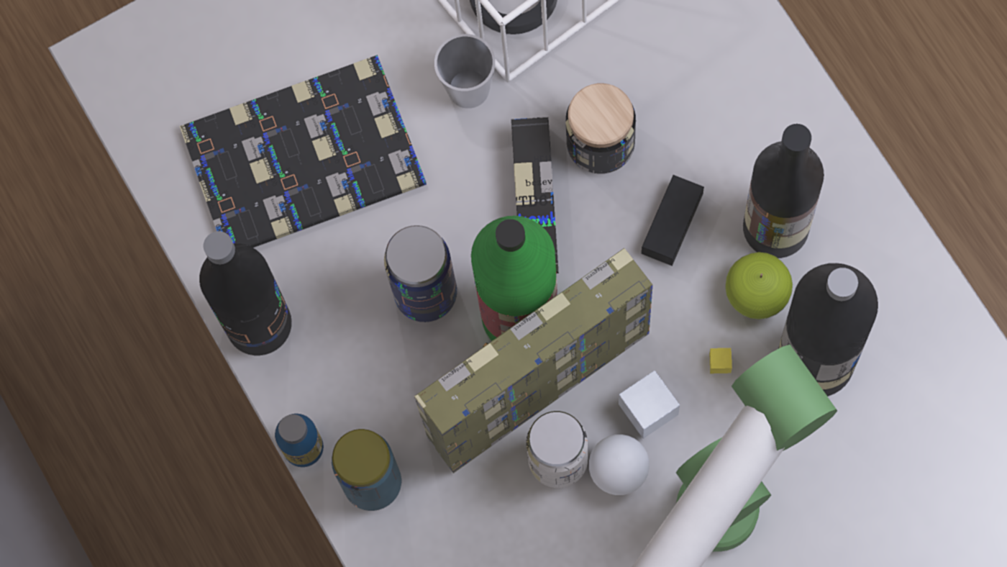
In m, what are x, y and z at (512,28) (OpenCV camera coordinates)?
(0.011, -0.298, 2.774)

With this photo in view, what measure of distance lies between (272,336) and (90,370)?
2.824 feet

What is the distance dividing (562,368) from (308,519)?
2.991 feet

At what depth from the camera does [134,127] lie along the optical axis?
109.35 inches

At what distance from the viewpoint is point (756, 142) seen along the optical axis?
2742mm

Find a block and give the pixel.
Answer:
[649,404]

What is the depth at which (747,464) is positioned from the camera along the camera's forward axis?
221.8 centimetres

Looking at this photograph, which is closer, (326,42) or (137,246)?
(326,42)

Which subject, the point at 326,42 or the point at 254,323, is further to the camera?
the point at 326,42

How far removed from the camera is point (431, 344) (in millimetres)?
2690

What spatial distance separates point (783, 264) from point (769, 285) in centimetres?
3.8

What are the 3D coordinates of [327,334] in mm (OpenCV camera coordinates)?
(-200, 59, 2697)

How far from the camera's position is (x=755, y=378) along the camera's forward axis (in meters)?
2.21

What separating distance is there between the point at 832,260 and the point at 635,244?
8.85 inches

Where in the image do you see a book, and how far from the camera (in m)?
(303, 155), 2.747 m

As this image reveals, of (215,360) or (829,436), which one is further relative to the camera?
(215,360)

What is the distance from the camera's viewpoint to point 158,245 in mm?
3483

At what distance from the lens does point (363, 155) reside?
2.74 m

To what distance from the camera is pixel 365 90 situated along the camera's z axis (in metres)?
2.77
